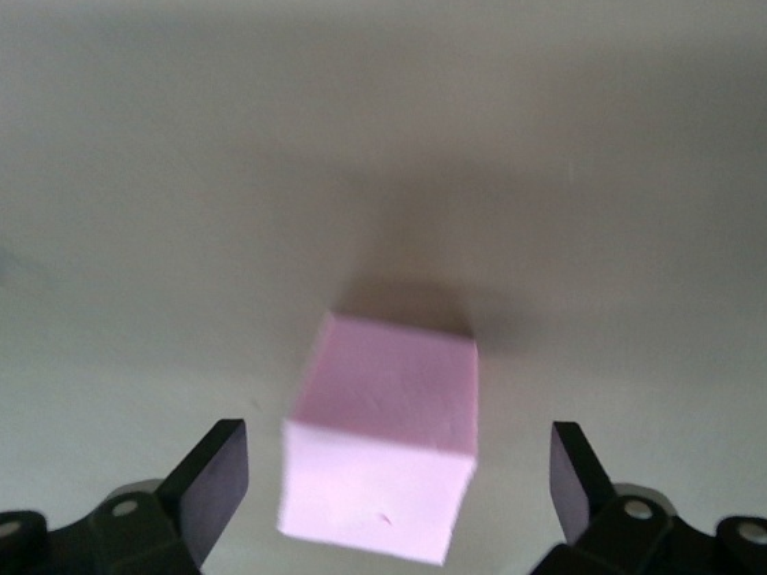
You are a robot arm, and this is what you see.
**distance camera the pink foam cube at pixel (386, 451)**
0.165 metres

